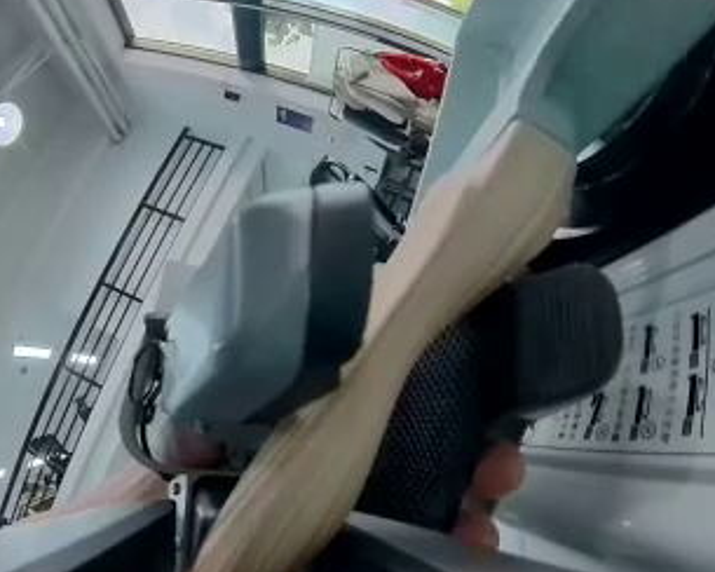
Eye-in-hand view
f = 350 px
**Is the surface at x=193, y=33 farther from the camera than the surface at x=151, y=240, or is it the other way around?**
The surface at x=151, y=240.

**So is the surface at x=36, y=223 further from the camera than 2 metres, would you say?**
Yes.

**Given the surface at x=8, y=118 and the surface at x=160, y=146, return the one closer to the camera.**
The surface at x=8, y=118.

